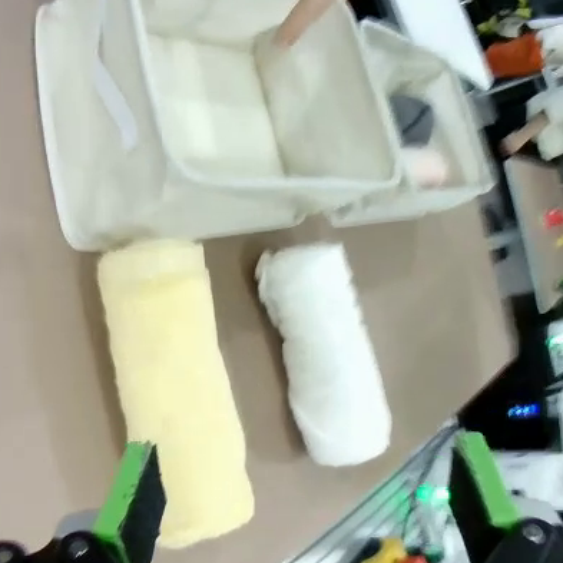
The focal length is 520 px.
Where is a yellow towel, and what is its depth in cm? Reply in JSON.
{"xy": [174, 386], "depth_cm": 33.0}
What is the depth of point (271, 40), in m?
0.515
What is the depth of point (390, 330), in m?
0.661
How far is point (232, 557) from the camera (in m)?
0.410
